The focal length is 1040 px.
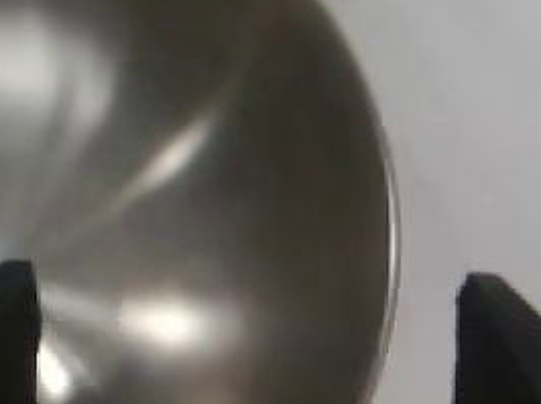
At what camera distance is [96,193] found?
0.990 feet

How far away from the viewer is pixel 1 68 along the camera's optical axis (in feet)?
0.977

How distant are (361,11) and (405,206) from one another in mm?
71

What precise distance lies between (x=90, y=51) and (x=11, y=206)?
0.051 meters

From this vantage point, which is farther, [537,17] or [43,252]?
[537,17]

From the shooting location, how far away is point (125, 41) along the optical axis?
0.972 feet

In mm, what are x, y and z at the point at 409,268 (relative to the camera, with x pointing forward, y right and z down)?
(327, 43, 20)

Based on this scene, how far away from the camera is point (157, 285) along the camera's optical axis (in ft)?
0.971

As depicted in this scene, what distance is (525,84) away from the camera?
1.148 feet

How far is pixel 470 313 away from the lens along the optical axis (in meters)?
0.115

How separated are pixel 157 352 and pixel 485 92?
0.459 ft

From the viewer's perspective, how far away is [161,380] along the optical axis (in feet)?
0.954

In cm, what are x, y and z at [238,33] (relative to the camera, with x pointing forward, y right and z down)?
(29.0, -0.9, -4.7)

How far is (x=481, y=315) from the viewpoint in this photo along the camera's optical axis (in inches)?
4.40

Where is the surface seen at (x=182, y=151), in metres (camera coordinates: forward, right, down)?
(0.296, -0.025, -0.014)

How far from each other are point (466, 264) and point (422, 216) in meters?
0.020

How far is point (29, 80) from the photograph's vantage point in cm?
29.9

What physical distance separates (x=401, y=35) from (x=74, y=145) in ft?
0.397

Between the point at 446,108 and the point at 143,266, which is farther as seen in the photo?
the point at 446,108

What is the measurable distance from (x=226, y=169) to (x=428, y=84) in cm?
9.1
